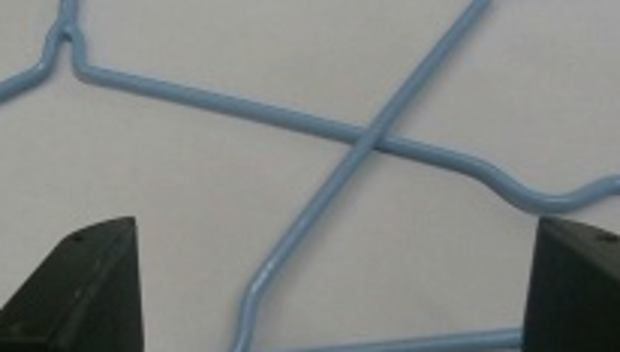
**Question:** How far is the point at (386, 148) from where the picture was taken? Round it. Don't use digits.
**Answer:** nineteen centimetres

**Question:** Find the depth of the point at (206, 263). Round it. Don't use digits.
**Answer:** eighteen centimetres

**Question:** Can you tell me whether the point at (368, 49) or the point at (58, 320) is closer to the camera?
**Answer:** the point at (58, 320)

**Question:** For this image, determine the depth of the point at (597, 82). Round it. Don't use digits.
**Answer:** twenty centimetres

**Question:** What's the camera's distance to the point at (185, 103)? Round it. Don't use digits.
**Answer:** twenty centimetres

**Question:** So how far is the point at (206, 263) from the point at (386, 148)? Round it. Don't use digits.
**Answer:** six centimetres

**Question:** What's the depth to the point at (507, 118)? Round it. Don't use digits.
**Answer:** twenty centimetres

